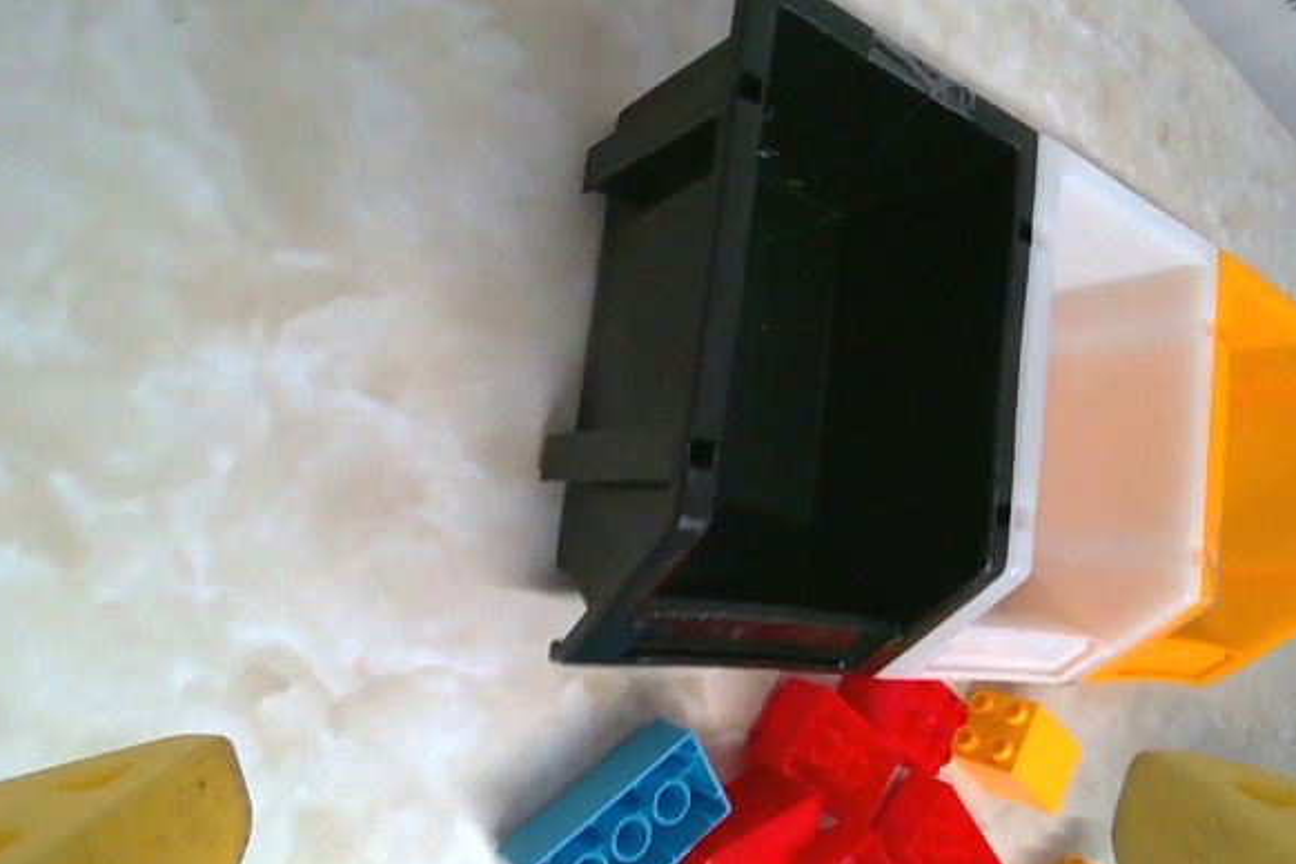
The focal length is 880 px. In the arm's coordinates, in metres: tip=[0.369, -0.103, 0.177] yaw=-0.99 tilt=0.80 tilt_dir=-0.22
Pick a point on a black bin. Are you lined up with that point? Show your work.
Black bin: at (649, 370)
Where the gripper would land if lowered vertically: (303, 632)
Error right in the picture ≈ 0.070 m
Error up in the picture ≈ 0.068 m
Picture right, in the arm's axes = (cos(yaw), sin(yaw)) = (cos(-0.99), sin(-0.99)) = (0.549, -0.836)
Picture up, in the arm's axes = (-sin(yaw), cos(yaw)) = (0.836, 0.549)
Move = error right × picture right + error up × picture up = 0.070 × (0.549, -0.836) + 0.068 × (0.836, 0.549) = (0.095, -0.021) m
New position = tip + move = (0.369, -0.103) + (0.095, -0.021) = (0.464, -0.124) m
Distance to move = √(0.095² + (-0.021)²) = 0.097 m
Lined up (within 0.02 m)? 0.097 ≥ 0.02, so no
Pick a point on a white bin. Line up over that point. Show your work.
White bin: at (1125, 439)
Where the gripper would land if lowered vertically: (303, 632)
Error right in the picture ≈ 0.299 m
Error up in the picture ≈ 0.065 m
Picture right, in the arm's axes = (cos(yaw), sin(yaw)) = (cos(-0.99), sin(-0.99)) = (0.549, -0.836)
Picture up, in the arm's axes = (-sin(yaw), cos(yaw)) = (0.836, 0.549)
Move = error right × picture right + error up × picture up = 0.299 × (0.549, -0.836) + 0.065 × (0.836, 0.549) = (0.218, -0.214) m
New position = tip + move = (0.369, -0.103) + (0.218, -0.214) = (0.587, -0.317) m
Distance to move = √(0.218² + (-0.214)²) = 0.305 m
Already lined up (within 0.02 m)? 0.305 ≥ 0.02, so no
